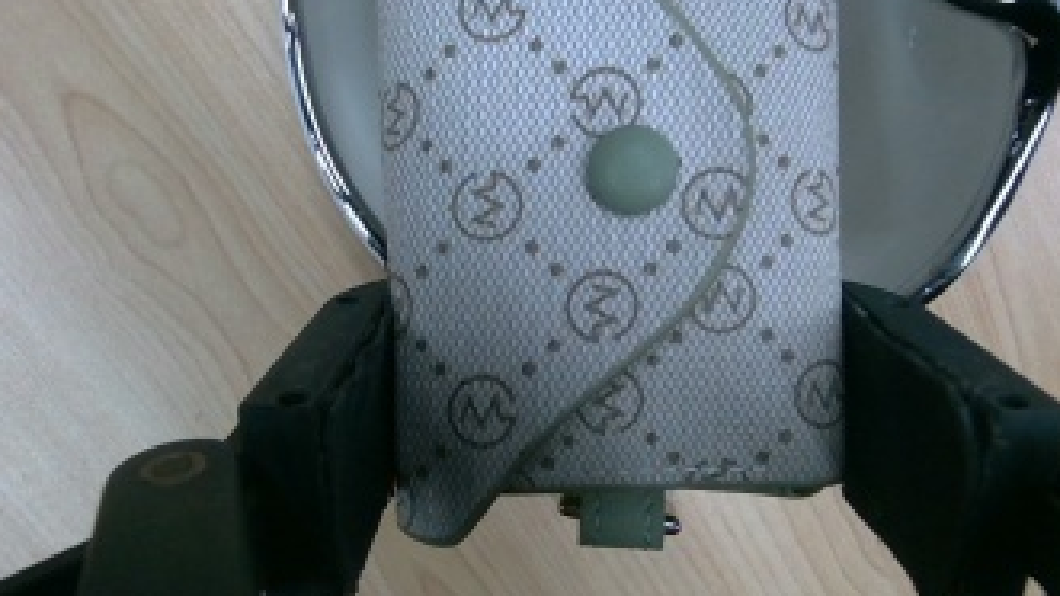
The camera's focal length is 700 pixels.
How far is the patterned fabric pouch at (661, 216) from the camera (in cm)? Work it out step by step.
Actual size: about 5.5 cm
Opposite edges: (388, 221), (836, 214)
Size in the image = sqrt((836 - 388)^2 + (221 - 214)^2) = 448 px
Depth = focal length * actual size / size in the image = 700 * 5.5 / 448 = 8.6 cm
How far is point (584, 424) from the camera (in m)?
0.084
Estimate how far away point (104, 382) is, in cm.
18.6
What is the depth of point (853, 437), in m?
0.087
